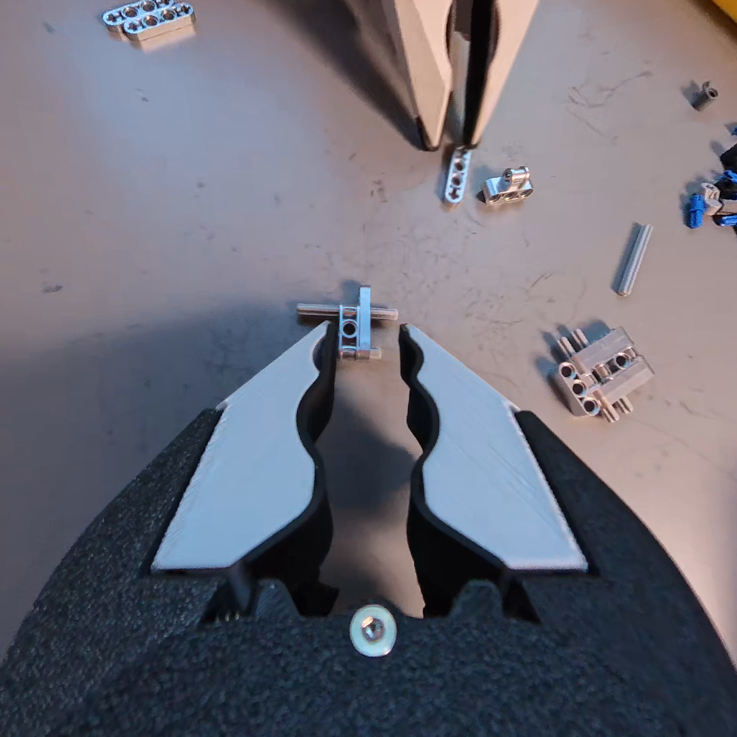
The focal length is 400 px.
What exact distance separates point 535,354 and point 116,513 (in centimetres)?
15.4

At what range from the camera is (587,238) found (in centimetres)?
18.6

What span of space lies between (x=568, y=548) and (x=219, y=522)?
58 millimetres

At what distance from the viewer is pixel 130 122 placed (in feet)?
0.561

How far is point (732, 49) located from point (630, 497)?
264 millimetres

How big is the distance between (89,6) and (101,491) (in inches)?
8.24

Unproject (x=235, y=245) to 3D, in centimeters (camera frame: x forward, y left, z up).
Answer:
(16.4, 5.4, 4.9)

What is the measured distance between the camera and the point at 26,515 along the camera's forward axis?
0.433 ft

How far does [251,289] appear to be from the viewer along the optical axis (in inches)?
6.32

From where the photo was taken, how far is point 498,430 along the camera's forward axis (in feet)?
0.294

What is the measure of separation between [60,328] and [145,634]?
13.3cm

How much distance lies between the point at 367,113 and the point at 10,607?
9.04 inches

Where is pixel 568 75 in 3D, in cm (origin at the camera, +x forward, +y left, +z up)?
(20.9, -10.4, 15.1)

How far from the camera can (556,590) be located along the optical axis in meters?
0.060

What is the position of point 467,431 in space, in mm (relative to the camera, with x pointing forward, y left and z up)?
(89, -22, -14)

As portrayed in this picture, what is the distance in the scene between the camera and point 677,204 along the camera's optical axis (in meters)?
0.197

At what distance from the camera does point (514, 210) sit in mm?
185

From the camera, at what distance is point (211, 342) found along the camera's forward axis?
153 mm
